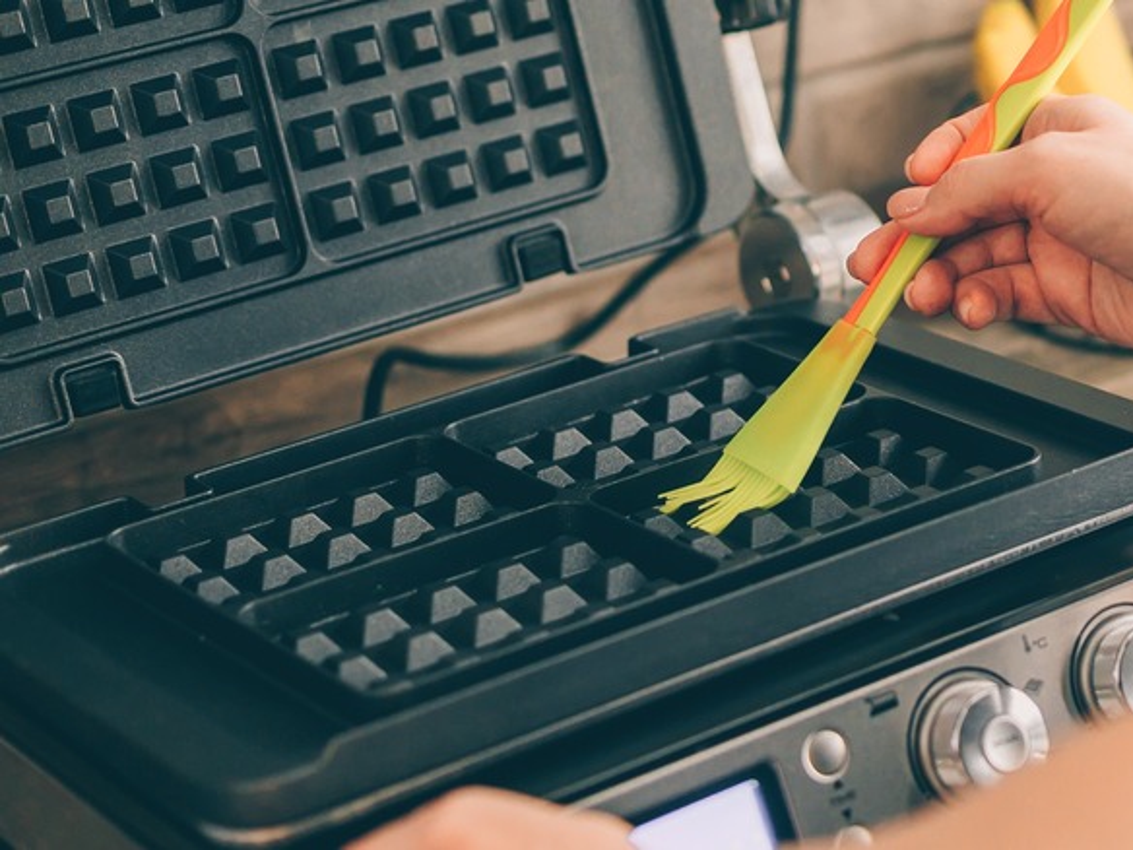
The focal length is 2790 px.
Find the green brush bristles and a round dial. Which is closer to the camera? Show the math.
Green brush bristles: pixel (778, 435), depth ≈ 92.1 cm
Round dial: pixel (976, 732), depth ≈ 82.9 cm
Depths: 82.9 < 92.1
Closer to the camera: round dial
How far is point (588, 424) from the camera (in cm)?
97.7
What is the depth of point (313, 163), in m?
1.012
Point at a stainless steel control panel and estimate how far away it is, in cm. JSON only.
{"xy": [982, 703], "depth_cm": 83.2}
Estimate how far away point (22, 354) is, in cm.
95.5
